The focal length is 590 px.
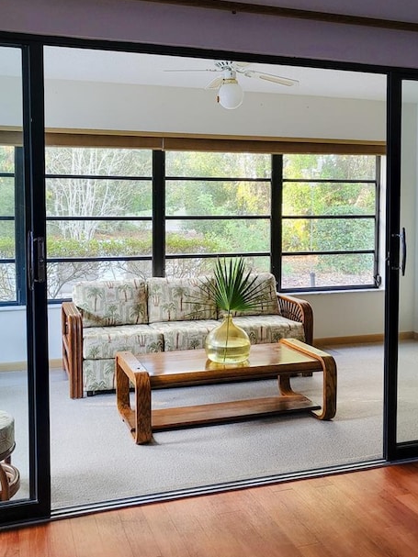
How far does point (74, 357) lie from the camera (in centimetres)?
436

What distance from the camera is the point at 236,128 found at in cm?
546

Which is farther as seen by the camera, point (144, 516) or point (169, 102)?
point (169, 102)

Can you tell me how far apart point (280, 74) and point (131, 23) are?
8.17 feet

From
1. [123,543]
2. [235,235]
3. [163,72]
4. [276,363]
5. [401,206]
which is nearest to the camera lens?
[123,543]

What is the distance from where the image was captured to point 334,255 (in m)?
6.02

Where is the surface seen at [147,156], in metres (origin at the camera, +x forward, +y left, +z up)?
(5.31, 0.56, 1.11)

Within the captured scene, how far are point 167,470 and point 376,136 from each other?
4146 millimetres

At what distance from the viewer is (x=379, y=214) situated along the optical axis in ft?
19.9

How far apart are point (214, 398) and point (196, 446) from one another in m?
0.89

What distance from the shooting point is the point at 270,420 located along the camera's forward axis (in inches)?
154

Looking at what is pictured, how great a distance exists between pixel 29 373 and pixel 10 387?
11 cm

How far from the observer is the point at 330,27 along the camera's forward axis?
9.00ft

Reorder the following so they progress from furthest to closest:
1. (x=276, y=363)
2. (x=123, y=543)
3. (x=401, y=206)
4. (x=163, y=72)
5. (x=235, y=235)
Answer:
(x=235, y=235), (x=163, y=72), (x=276, y=363), (x=401, y=206), (x=123, y=543)

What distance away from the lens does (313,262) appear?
596 centimetres

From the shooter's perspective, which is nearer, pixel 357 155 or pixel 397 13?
pixel 397 13

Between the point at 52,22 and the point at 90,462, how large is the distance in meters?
2.21

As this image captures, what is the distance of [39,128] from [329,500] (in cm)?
208

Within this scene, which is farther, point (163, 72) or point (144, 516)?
point (163, 72)

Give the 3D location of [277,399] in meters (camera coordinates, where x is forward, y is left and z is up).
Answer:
(4.17, -0.48, -0.84)

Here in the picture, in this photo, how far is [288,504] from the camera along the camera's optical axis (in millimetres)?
2714

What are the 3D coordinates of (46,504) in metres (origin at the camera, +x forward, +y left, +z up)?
(2.61, 0.70, -0.97)

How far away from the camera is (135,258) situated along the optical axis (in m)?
5.39
